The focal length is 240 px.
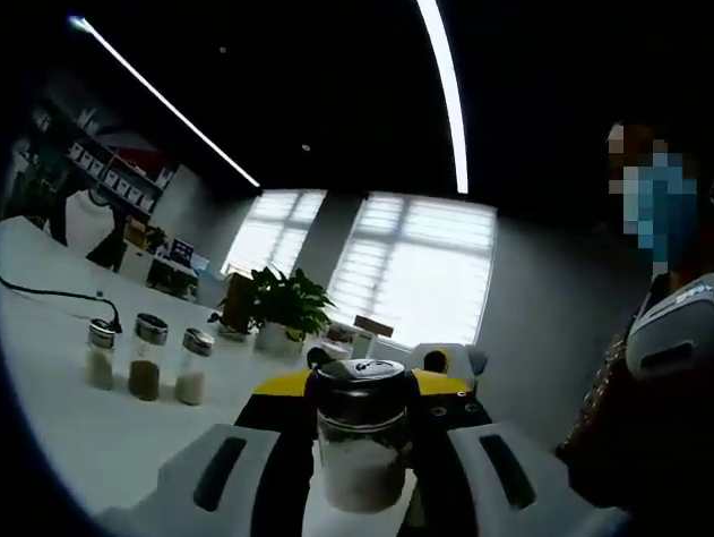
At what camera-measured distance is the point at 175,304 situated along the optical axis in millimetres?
853

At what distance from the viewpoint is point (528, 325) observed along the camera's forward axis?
1.742 m

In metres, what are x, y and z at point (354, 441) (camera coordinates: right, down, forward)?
(-0.002, 0.084, 0.094)

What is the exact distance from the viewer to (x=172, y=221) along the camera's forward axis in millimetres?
3786

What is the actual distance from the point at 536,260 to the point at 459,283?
879 mm

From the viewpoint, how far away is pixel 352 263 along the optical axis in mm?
2878

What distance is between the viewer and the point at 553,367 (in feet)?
4.827

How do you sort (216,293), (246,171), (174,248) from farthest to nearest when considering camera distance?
(246,171), (174,248), (216,293)

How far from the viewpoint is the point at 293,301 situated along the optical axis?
908mm

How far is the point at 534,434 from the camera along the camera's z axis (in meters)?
1.292

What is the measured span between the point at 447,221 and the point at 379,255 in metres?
0.891

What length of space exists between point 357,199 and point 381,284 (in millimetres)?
1268

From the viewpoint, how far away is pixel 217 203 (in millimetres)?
4804

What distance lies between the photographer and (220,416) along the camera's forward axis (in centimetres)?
29.6

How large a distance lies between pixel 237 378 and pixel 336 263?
2.456 metres

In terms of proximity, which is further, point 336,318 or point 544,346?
point 336,318

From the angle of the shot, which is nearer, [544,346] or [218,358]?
[218,358]

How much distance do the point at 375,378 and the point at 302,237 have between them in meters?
3.384

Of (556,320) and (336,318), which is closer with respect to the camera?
(556,320)

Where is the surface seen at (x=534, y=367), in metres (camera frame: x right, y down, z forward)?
(1.594, 0.899, 1.569)

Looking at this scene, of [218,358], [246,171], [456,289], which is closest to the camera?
[218,358]

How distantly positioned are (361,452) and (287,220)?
3.804 metres

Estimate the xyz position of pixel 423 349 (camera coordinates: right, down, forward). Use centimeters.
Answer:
(6.7, 8.1, 22.3)
